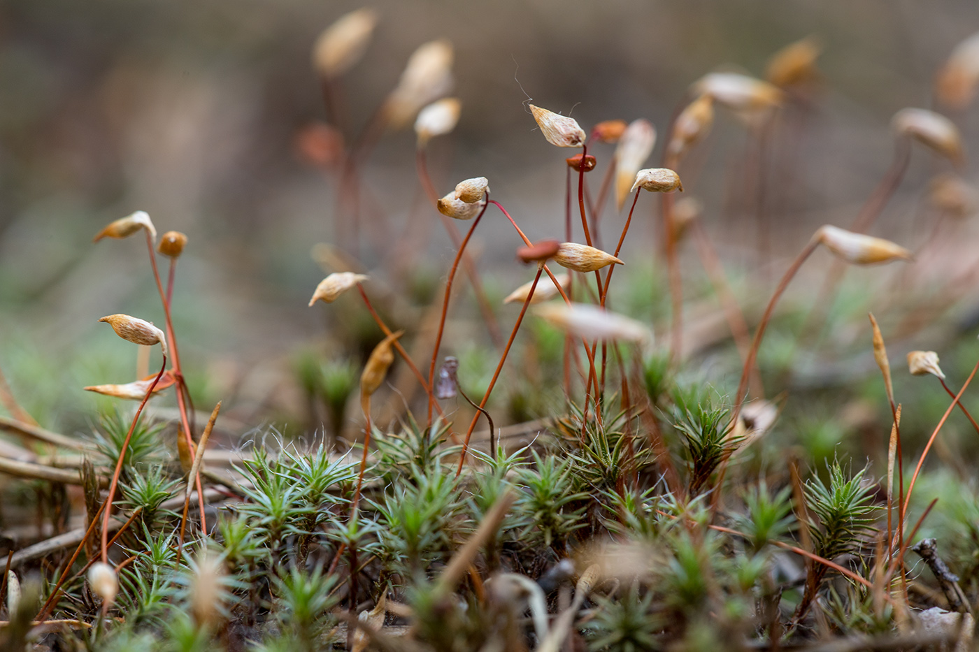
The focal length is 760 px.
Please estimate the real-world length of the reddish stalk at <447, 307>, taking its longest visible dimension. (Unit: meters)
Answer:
About 0.017 m, I think.
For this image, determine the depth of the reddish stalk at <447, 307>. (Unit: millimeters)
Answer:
I'd say 54 mm.
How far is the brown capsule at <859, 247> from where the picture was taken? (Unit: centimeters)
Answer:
I'd say 5.5 cm.
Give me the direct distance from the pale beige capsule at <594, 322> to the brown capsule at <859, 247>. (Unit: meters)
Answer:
Somewhere around 0.027 m.
